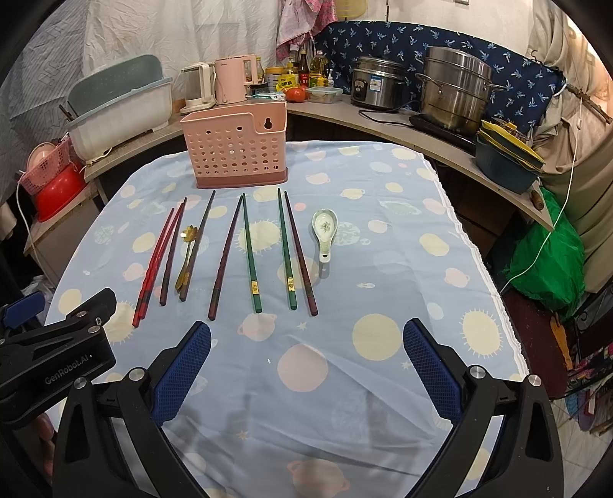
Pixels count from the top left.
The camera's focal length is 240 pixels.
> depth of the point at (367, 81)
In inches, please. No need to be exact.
32 in.
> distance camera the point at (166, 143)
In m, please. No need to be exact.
The camera is 0.60 m from the point at (166, 143).
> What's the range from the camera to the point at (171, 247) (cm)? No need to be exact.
The camera is 32 cm from the point at (171, 247).
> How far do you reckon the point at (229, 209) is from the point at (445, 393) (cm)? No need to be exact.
Roughly 39 cm in a straight line.
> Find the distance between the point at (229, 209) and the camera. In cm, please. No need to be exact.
That's 38 cm.
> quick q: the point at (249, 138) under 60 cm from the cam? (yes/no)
Yes
